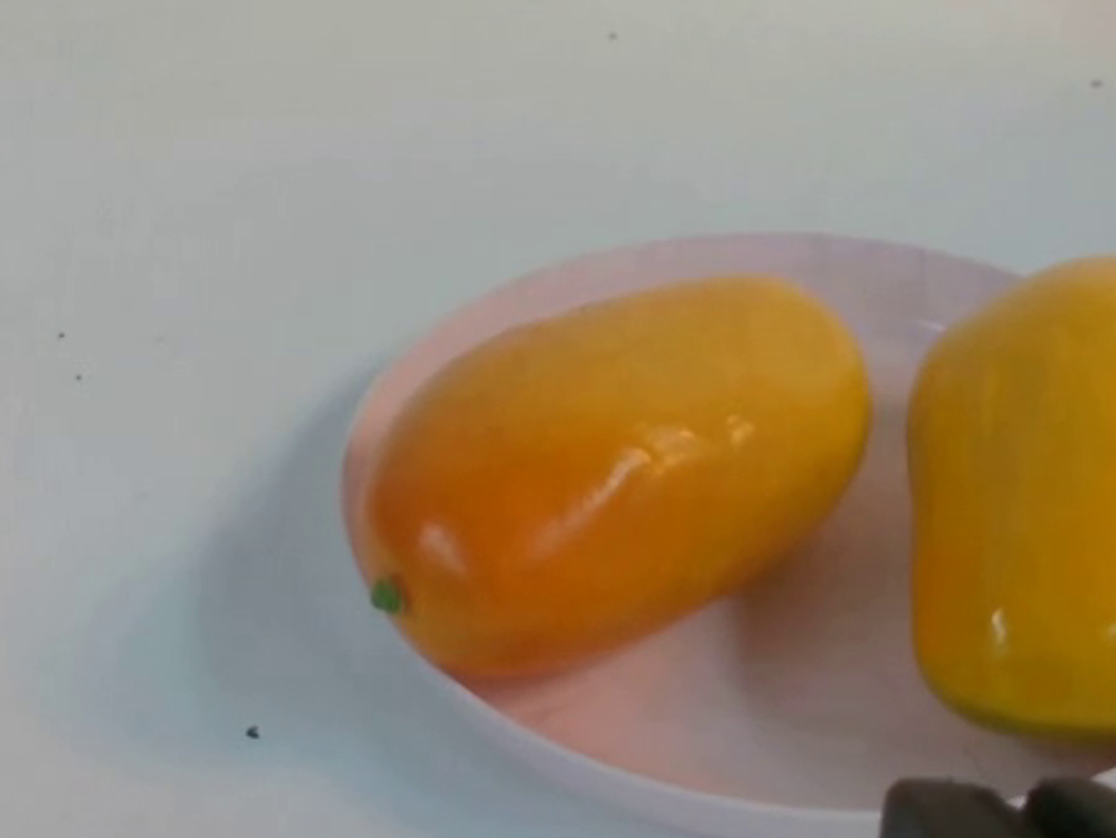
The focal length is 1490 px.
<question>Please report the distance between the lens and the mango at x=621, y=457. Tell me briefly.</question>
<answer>Somewhere near 26.1 cm.</answer>
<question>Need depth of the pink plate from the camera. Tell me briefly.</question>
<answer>I'd estimate 28.3 cm.</answer>
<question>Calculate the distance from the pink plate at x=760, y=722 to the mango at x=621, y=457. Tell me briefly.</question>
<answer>That's roughly 6.1 cm.</answer>
